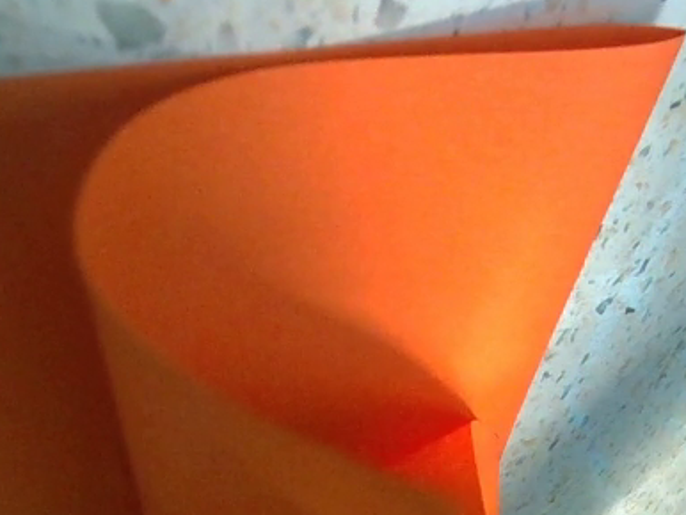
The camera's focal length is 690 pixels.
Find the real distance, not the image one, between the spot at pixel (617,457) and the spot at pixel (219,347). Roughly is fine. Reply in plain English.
About 14 centimetres.
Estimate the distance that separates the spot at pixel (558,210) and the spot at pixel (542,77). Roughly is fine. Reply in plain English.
2 centimetres
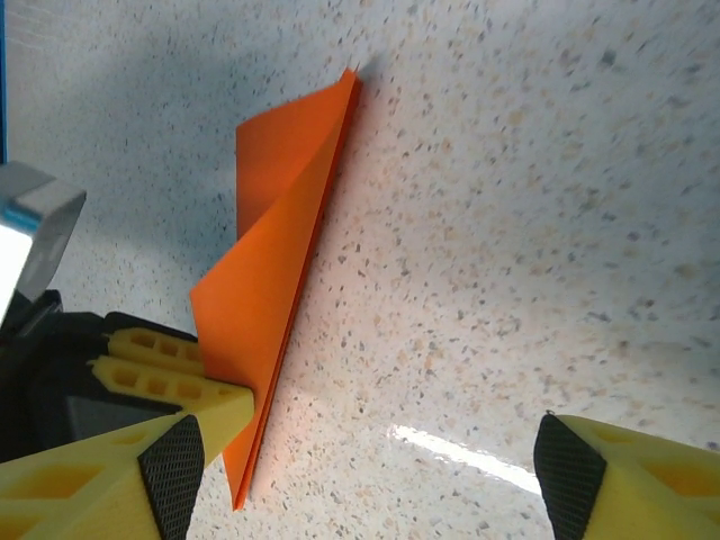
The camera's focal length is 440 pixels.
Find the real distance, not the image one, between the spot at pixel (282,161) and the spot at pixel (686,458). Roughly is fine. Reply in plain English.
About 17 centimetres.
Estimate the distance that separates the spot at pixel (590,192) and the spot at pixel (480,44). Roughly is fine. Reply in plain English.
6 centimetres
